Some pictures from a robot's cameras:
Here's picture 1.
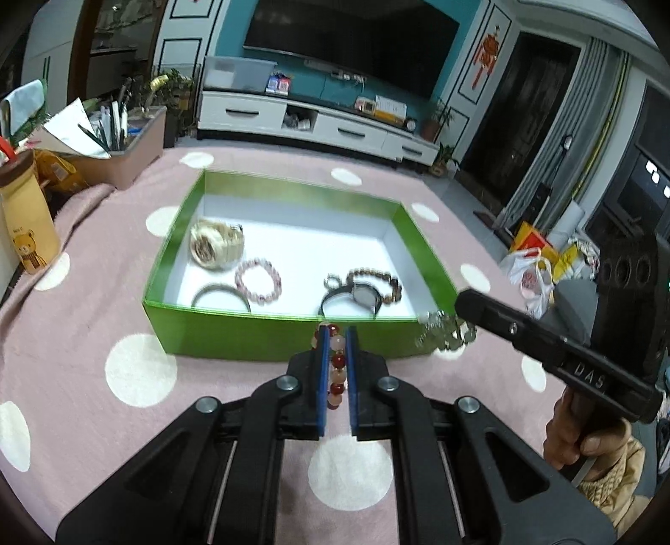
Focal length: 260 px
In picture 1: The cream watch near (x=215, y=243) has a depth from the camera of 239mm.
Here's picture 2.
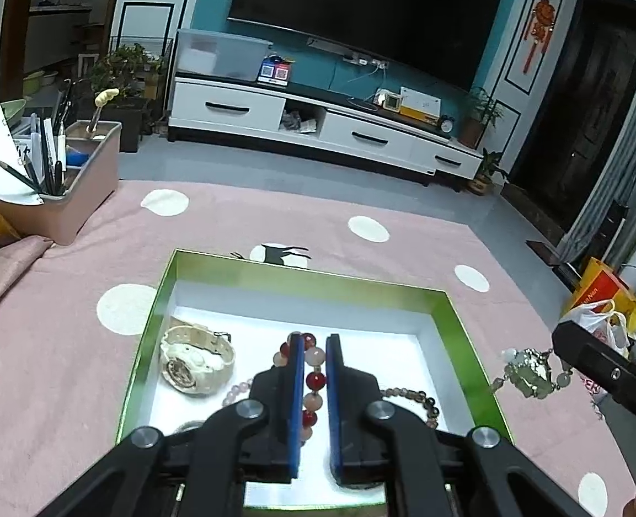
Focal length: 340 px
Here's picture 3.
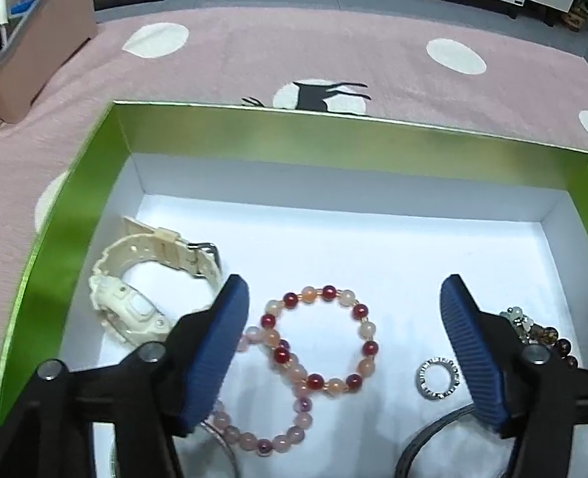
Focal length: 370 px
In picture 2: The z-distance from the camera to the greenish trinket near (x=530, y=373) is 136mm.
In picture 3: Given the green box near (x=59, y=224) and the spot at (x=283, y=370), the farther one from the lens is the spot at (x=283, y=370).
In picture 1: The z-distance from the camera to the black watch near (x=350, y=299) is 295mm.
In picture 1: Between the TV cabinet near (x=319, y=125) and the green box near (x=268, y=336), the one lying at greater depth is the TV cabinet.
